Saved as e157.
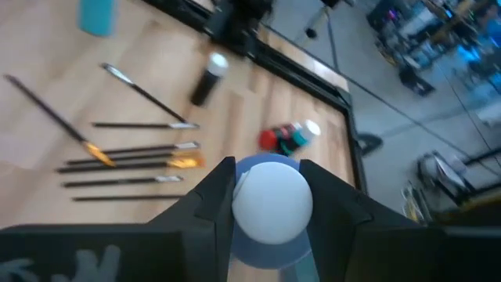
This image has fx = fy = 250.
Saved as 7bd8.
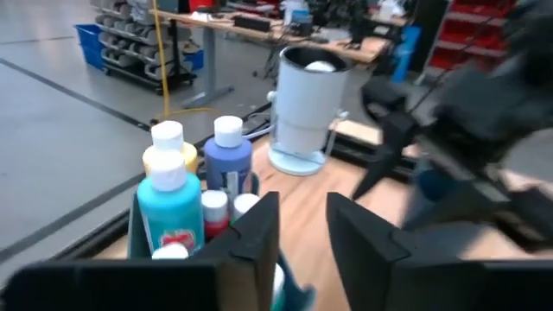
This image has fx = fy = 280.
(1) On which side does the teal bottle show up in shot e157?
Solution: Left
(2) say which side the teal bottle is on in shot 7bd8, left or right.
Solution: Left
